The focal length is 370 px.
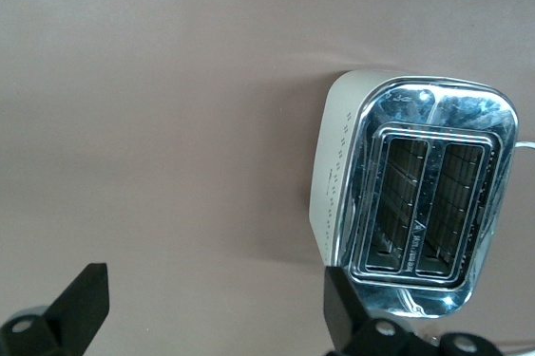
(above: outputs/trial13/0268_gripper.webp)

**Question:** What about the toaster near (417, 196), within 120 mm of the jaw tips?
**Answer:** No

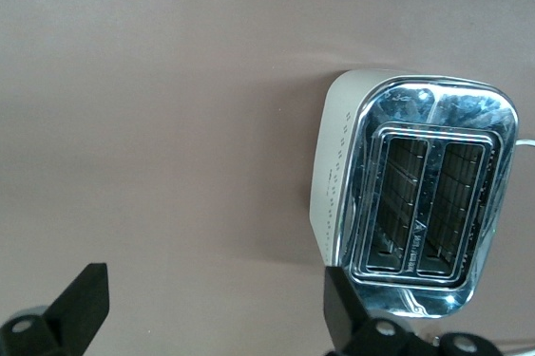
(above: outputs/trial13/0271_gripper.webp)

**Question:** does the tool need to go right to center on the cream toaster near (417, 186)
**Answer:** Yes

